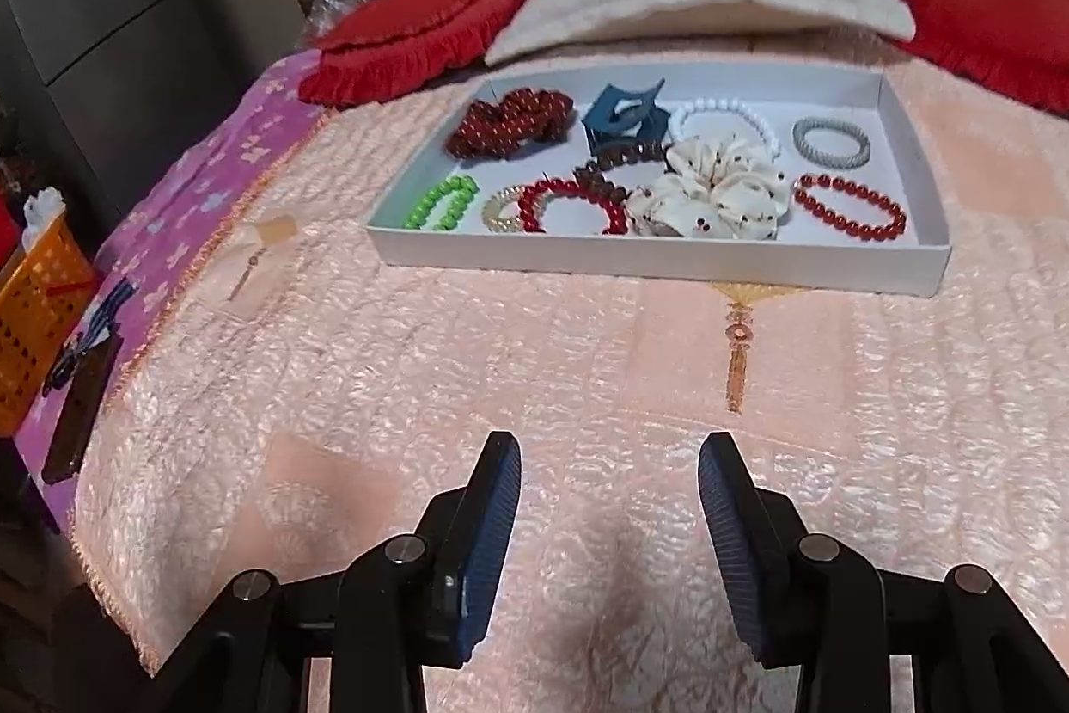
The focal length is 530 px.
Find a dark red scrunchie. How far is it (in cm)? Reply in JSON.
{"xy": [510, 122], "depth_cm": 36.7}
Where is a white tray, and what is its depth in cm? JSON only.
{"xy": [656, 265], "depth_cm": 26.9}
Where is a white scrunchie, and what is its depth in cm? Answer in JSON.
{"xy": [719, 189], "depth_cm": 27.4}
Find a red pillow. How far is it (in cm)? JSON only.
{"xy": [415, 35], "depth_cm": 51.0}
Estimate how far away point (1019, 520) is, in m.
0.153
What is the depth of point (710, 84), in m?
0.386
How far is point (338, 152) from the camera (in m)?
0.476
